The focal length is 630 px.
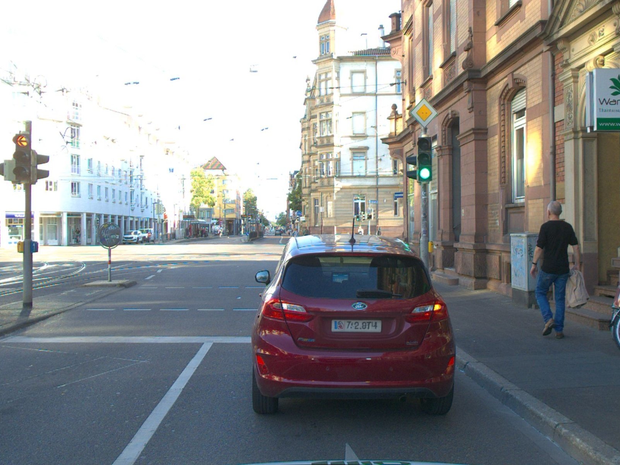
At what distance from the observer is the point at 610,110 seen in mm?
7325

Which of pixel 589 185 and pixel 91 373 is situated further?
pixel 589 185

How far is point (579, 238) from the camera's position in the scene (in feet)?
26.6

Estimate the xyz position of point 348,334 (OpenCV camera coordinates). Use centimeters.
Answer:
(28, 72, 461)

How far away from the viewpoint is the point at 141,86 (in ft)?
61.8

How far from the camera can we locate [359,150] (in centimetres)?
6238

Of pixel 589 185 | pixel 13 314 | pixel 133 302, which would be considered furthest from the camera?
pixel 133 302

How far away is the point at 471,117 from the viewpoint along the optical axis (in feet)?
47.9

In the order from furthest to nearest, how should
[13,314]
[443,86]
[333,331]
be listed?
[443,86] → [13,314] → [333,331]

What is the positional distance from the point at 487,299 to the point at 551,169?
2968 mm

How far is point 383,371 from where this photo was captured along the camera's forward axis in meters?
4.54

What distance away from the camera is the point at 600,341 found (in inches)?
306

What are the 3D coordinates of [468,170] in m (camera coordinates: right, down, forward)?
(3.80, -1.41, 14.92)

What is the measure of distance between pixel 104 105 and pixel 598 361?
2930 inches

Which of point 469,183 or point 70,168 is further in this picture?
point 70,168

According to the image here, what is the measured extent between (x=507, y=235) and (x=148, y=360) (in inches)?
338

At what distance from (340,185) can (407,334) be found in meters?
58.1

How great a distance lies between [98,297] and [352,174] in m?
49.7

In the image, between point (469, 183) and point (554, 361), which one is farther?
point (469, 183)

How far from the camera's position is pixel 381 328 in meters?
4.62

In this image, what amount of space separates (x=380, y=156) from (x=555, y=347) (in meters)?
55.4

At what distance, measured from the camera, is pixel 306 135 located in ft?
255

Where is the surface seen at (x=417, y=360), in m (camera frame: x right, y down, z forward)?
(0.79, 0.90, 4.59)
